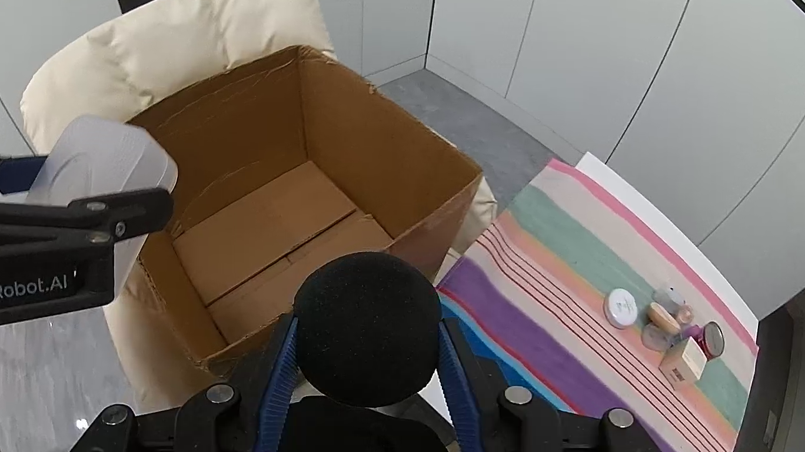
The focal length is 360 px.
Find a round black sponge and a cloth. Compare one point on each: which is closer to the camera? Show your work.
Round black sponge: at (367, 311), depth ~ 11.3 cm
Cloth: at (527, 293), depth ~ 42.6 cm
Comparison: 11.3 < 42.6
Answer: round black sponge
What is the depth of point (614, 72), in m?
0.851
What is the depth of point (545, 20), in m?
0.942
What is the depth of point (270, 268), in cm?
47.8
